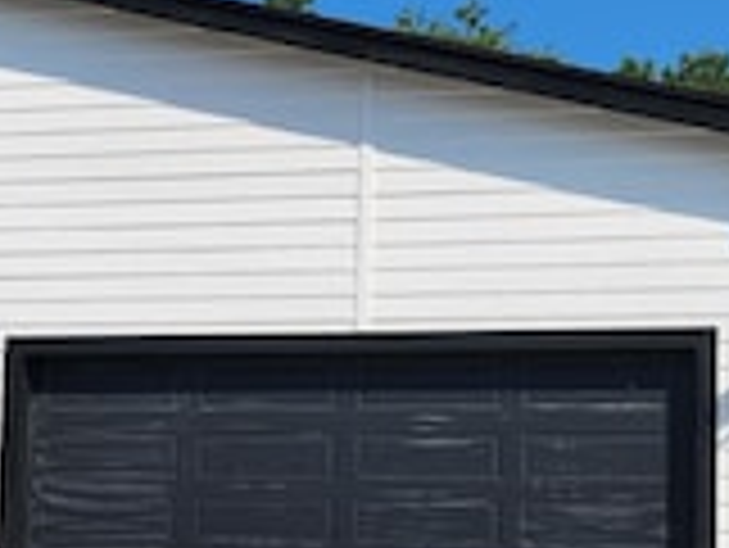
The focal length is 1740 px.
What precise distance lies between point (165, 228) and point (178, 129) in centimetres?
67

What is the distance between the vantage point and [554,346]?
11085 millimetres

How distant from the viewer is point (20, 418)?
11670 millimetres

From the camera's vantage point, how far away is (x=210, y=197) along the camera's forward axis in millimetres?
11653

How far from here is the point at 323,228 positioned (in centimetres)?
1146

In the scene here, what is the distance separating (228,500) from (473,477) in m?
1.65

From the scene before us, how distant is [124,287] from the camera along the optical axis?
11670 millimetres

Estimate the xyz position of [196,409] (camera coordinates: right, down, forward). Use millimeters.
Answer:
(-1130, 916, 11619)

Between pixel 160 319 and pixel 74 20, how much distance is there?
2187 millimetres

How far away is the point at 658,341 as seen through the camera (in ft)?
35.9

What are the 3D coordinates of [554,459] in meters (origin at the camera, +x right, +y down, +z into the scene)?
(1.21, 1.19, 11.08)

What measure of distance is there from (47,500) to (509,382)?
323 cm

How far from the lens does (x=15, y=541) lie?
11.6 m

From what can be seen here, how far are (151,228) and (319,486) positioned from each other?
81.7 inches

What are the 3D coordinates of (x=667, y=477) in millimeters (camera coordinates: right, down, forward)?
(1904, 1286, 10914)

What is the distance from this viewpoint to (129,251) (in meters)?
11.7

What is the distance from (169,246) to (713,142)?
360 cm

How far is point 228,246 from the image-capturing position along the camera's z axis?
11584 millimetres
